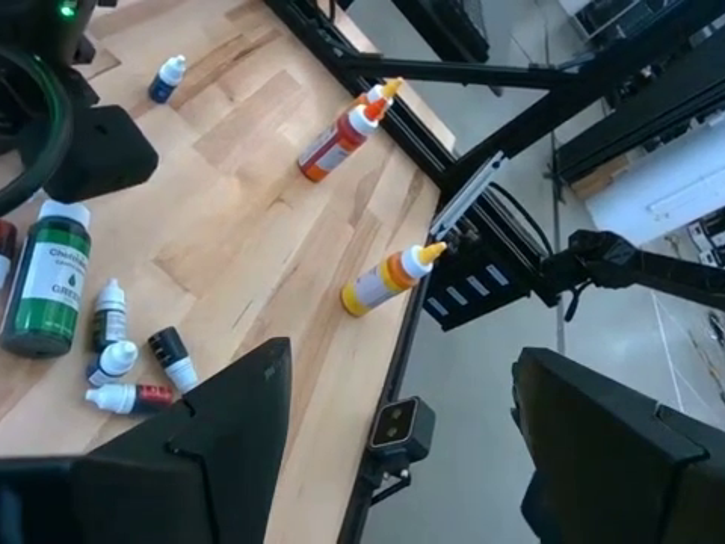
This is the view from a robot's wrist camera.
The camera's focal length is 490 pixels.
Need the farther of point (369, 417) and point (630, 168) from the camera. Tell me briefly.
Between point (369, 417) and point (630, 168), the object deeper in the scene is point (630, 168).
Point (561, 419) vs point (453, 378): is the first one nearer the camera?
yes
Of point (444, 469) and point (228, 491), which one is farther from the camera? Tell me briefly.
Looking at point (228, 491) and point (444, 469), the one further back is point (444, 469).
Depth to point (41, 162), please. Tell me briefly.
Point (41, 162) appears at a camera distance of 21.1cm.
